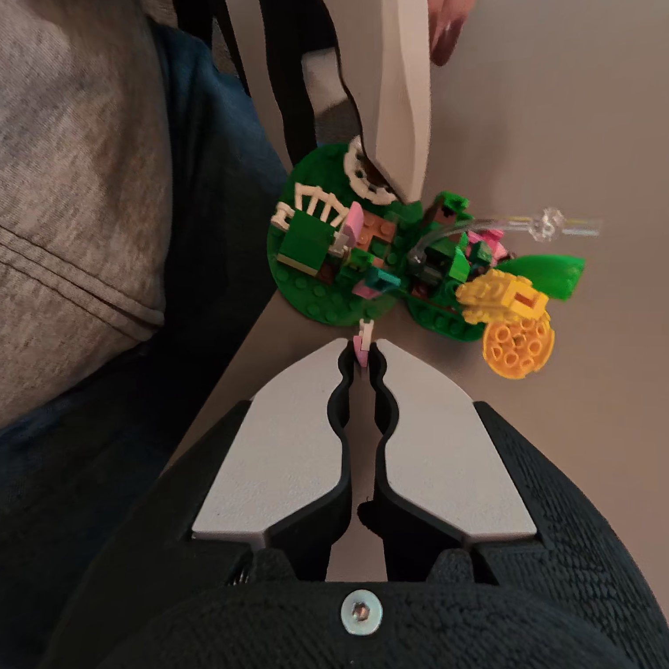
* **camera range to the lego model seen at column 367, row 259:** 13.8 centimetres
* **farther item, the point at column 623, row 223 vs the point at column 223, row 147:** the point at column 223, row 147
* **which nearer the point at column 521, row 42 or the point at column 212, row 154:** the point at column 521, row 42
* **distance camera to the point at column 5, row 475:** 23.0 centimetres
* **the point at column 29, row 128 depth from viewpoint:** 15.2 centimetres
* **camera depth of the point at column 400, row 472:** 7.2 centimetres
* **d(the point at column 29, row 128, the lego model seen at column 367, row 259):** 13.5 centimetres
* **straight-line distance the point at column 623, row 223 to the point at column 212, row 154:** 25.5 centimetres
